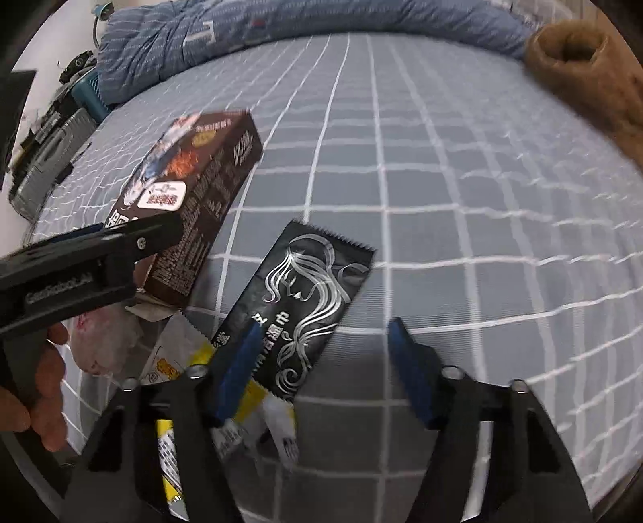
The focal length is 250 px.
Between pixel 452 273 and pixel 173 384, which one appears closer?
pixel 173 384

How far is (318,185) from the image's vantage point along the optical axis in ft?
0.552

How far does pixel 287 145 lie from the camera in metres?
0.198

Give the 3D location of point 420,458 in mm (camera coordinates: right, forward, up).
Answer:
(45, 85, -94)

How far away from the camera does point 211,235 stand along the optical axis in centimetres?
16.0

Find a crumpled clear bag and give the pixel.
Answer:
[103,341]

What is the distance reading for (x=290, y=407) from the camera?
0.344ft

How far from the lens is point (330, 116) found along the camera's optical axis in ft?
0.711

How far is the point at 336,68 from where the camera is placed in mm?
304

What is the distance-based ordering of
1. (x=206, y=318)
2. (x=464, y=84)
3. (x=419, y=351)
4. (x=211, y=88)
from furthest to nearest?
1. (x=211, y=88)
2. (x=464, y=84)
3. (x=206, y=318)
4. (x=419, y=351)

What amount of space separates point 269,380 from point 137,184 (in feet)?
0.540

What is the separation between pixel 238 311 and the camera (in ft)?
0.440

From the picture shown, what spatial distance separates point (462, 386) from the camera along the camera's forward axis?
0.064m

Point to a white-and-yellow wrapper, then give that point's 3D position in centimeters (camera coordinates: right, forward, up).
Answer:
[169,370], at (-9.6, 11.7, -6.6)

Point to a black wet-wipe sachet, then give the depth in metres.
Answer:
(305, 310), 0.129 metres

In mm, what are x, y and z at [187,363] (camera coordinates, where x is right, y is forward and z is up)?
(-82, 120, -59)

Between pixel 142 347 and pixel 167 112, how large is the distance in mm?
443

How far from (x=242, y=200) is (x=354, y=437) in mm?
167

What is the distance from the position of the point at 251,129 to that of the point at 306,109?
91mm

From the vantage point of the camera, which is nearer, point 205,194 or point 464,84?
point 205,194
